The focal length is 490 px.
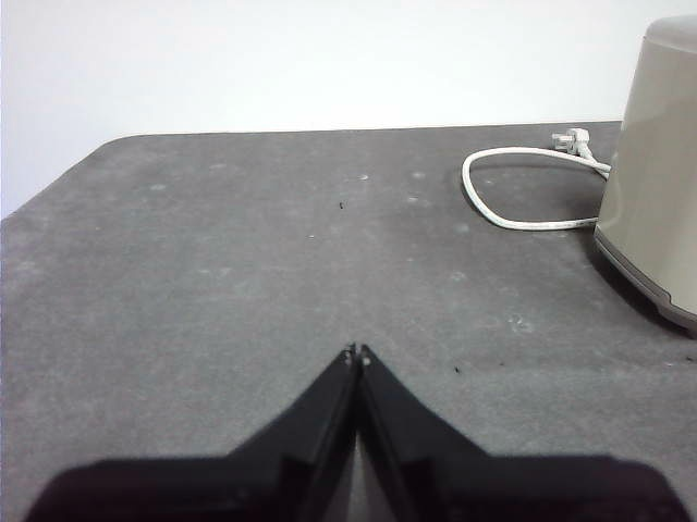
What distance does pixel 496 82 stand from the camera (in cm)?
75.0

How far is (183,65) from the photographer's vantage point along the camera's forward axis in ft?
2.344

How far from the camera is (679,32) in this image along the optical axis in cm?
30.1

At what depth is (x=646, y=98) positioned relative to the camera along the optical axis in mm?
333

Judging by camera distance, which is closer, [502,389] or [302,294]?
[502,389]

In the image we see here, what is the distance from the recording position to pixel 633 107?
350mm

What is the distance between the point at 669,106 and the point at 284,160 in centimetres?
45.6

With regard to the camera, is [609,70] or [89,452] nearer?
[89,452]

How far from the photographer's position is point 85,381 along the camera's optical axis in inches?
12.23

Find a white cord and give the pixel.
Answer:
[523, 225]

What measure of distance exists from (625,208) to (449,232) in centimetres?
15.4

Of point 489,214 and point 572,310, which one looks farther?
point 489,214

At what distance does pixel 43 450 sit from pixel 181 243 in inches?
9.09

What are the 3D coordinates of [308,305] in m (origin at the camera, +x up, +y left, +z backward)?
(-0.033, 0.036, -0.374)

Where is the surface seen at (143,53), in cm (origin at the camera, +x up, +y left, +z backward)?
(29.5, 30.1, -70.3)

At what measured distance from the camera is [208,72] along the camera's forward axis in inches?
28.39

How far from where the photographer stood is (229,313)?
0.367 m
